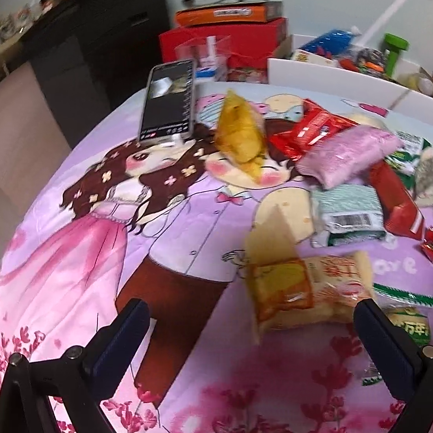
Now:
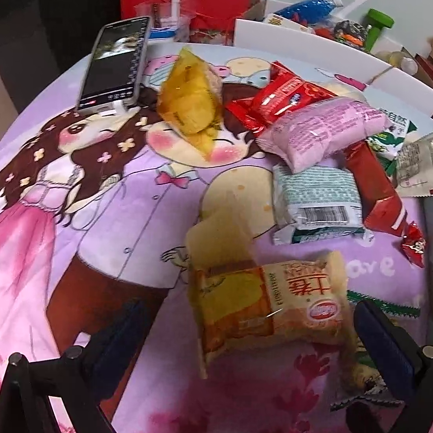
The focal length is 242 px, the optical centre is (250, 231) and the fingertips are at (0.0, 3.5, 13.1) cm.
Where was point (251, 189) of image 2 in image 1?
[293, 205]
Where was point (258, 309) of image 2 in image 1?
[302, 288]
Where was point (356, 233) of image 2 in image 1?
[380, 237]
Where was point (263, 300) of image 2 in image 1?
[305, 282]
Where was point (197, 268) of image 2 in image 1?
[252, 263]
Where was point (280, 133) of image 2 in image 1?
[314, 159]
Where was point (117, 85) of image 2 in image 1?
[174, 121]
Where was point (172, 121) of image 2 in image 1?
[227, 152]
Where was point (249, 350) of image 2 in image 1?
[294, 328]
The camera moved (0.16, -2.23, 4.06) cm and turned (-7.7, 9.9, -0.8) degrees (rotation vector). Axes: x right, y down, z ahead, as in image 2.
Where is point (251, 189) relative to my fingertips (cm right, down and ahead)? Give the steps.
Match in image 1: (293, 205)
Lens distortion: small
Corrected for the turn = (293, 205) rotated by (7.7, -9.9, 0.8) degrees = (252, 172)
Shift in y = 172 - 189 = -17 px
Pixels from centre = 172 - 231 = -59 px
Depth = (focal length · move down - pixels from centre · move ahead) / shift = (242 · (-2.23) - (-59) · 4.06) / (-17) = (-539.66 - (-239.54)) / (-17) = -300.12 / (-17) = 17.7 cm
Right of the camera = (x - centre x) · depth / focal length = (251 - 250) · 17.7 / 242 = 0.1 cm
Down from the camera = (y - centre y) · depth / focal length = (189 - 231) · 17.7 / 242 = -3.1 cm
From the fingertips = (right, down, depth) - fingertips = (0.1, -3.1, 17.7) - (0.0, 3.5, 13.1) = (0.1, -6.6, 4.6) cm
Between the fingers? no
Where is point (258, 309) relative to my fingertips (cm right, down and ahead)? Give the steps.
Match in image 1: (302, 288)
Lens distortion: small
Corrected for the turn = (302, 288) rotated by (7.7, -9.9, 0.8) degrees = (258, 254)
Shift in y = 254 - 309 = -55 px
Pixels from centre = 254 - 231 = 23 px
Depth = (focal length · move down - pixels from centre · move ahead) / shift = (242 · (-2.23) - 23 · 4.06) / (-55) = (-539.66 - 93.38) / (-55) = -633.04 / (-55) = 11.5 cm
Right of the camera = (x - centre x) · depth / focal length = (258 - 250) · 11.5 / 242 = 0.4 cm
Down from the camera = (y - centre y) · depth / focal length = (309 - 231) · 11.5 / 242 = 3.7 cm
From the fingertips = (right, down, depth) - fingertips = (0.4, 3.7, 11.5) - (0.0, 3.5, 13.1) = (0.4, 0.2, -1.6) cm
Between the fingers? yes
